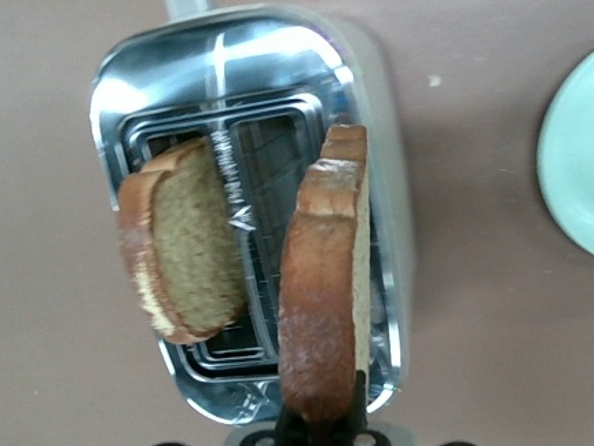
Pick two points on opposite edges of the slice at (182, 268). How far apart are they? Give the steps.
True size ≈ 10.1 cm
Edge pixels: (158, 156), (199, 340)
Size in the image = sqrt((199 - 158)^2 + (340 - 156)^2) = 189 px
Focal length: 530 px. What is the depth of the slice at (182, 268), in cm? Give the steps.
Depth = focal length * true size / size in the image = 530 * 10.1 / 189 = 28.3 cm
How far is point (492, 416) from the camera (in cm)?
52.0
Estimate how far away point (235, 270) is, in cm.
31.7
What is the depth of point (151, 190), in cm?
26.4
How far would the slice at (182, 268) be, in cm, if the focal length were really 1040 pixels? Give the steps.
Depth = focal length * true size / size in the image = 1040 * 10.1 / 189 = 55.6 cm
